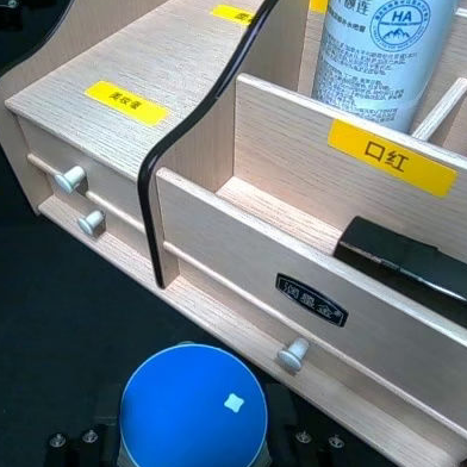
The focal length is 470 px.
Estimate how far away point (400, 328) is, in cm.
15.5
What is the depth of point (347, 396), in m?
0.215
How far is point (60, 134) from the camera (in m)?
0.231
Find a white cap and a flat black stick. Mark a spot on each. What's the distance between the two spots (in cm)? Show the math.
White cap: at (388, 38), depth ≈ 16.0 cm
Flat black stick: at (443, 281), depth ≈ 18.2 cm
Gap across the image ≈ 9.1 cm
Depth gap = 18.2 - 16.0 = 2.2 cm
Total distance = √(gap across the image² + depth gap²) = √(9.1² + 2.2²) = 9.4 cm
